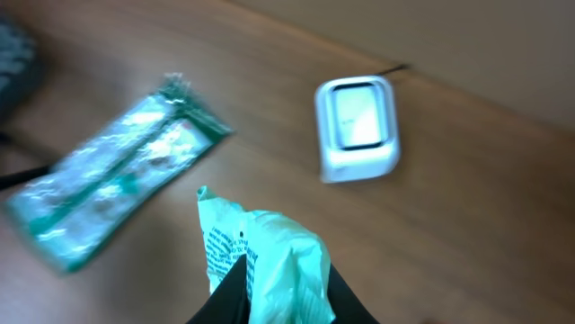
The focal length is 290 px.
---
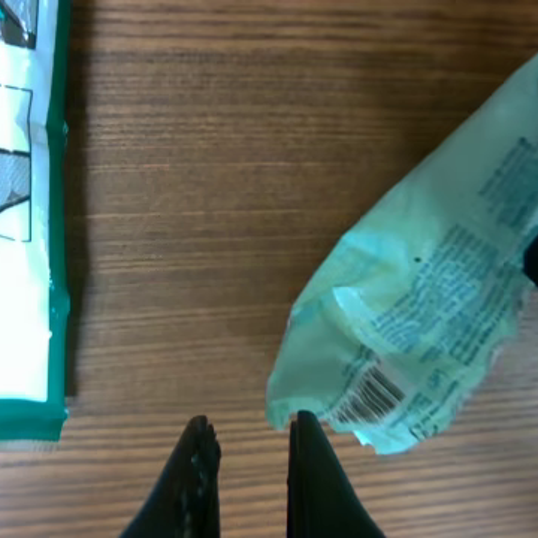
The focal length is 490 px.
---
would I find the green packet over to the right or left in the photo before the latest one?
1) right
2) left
2
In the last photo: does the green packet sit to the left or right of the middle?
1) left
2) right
2
